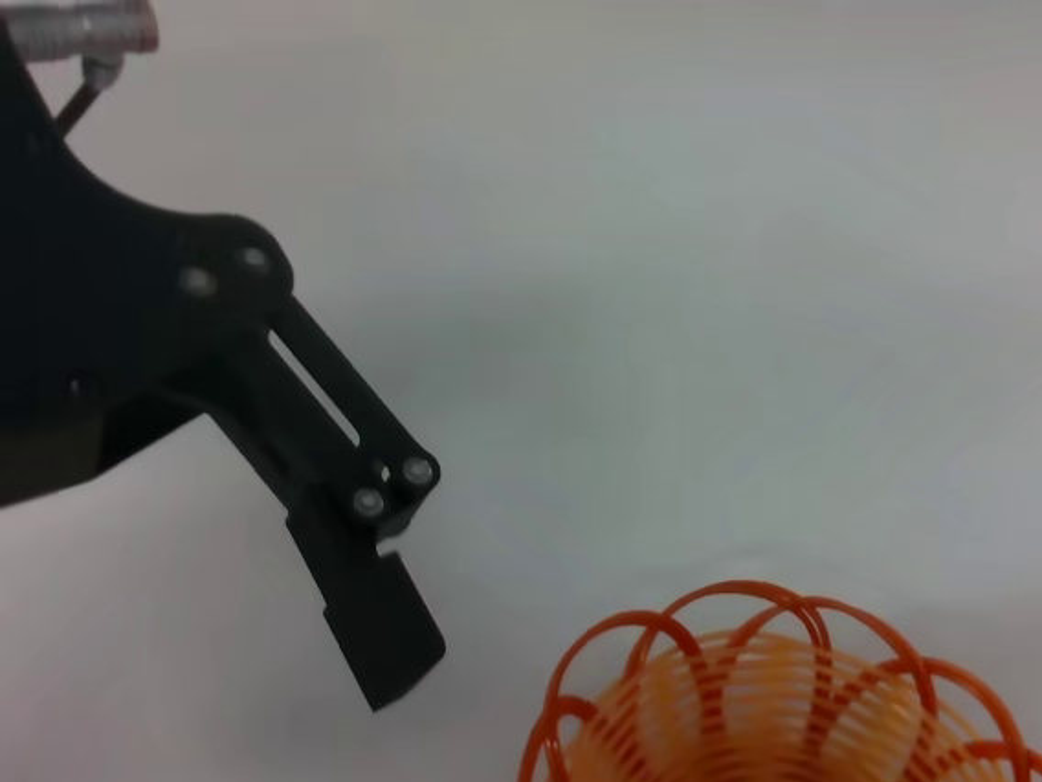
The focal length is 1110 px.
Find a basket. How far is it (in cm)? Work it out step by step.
Location: (743, 735)
Opposite edges: (532, 731), (1019, 731)
Apparent size = 1019 - 532 = 487 px
Real size ≈ 11.7 cm
Depth = focal length * real size / apparent size = 1110 * 11.7 / 487 = 26.7 cm
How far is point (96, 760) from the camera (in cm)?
26.8
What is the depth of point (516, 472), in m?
0.33
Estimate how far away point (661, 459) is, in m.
0.33
